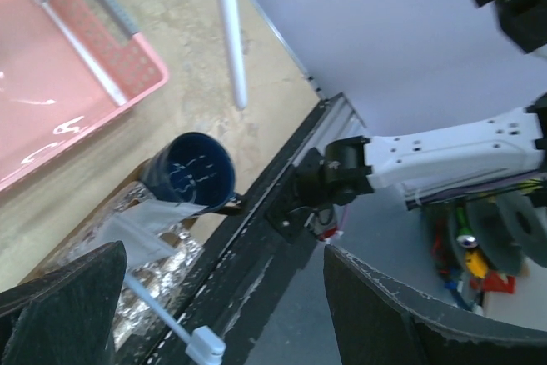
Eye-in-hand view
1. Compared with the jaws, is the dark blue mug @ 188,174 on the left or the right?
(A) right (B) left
(B)
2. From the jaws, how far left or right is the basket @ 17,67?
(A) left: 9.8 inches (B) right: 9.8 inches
(A)
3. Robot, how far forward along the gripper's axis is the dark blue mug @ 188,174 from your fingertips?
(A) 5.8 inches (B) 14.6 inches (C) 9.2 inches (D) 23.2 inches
(C)
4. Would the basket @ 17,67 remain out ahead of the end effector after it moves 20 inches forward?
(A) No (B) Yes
(A)
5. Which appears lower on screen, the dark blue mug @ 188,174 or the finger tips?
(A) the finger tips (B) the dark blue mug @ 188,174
(A)
